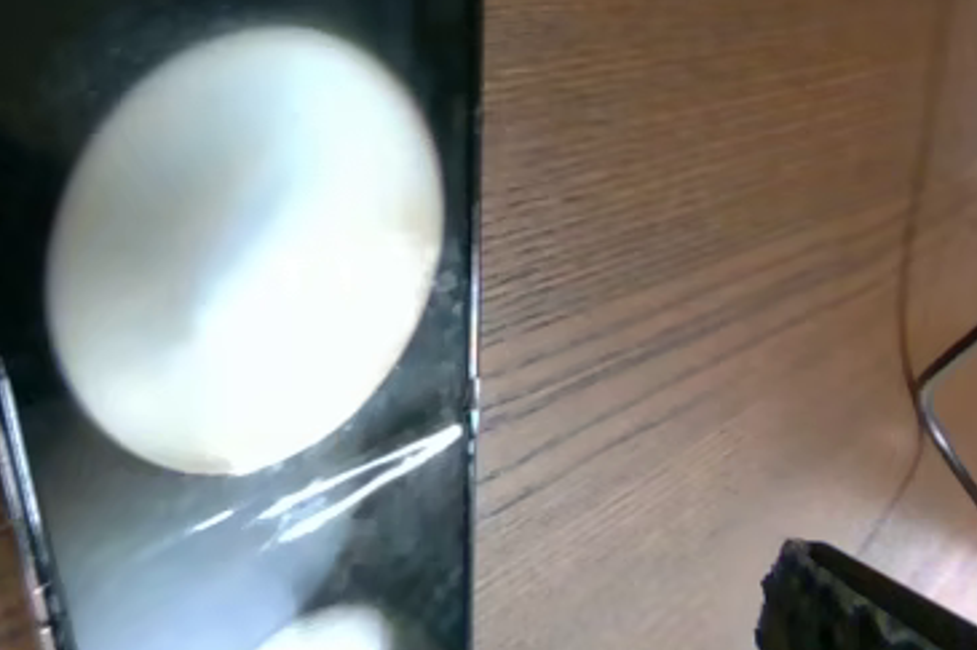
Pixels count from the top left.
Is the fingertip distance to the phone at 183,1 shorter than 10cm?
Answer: Yes
